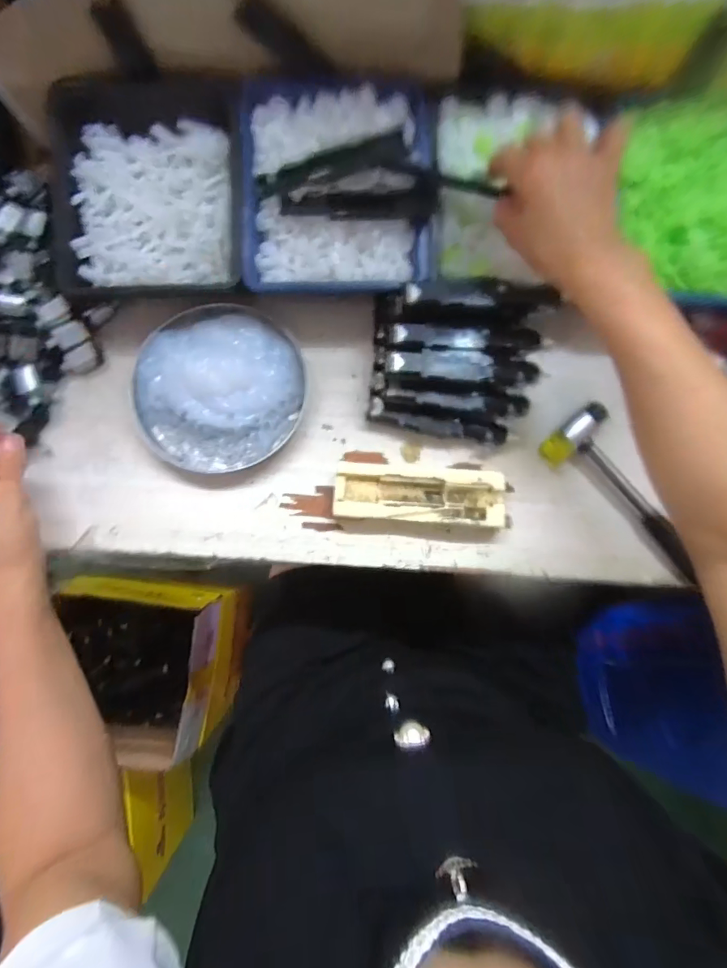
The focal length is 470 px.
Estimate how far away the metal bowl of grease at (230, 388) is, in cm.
39.7
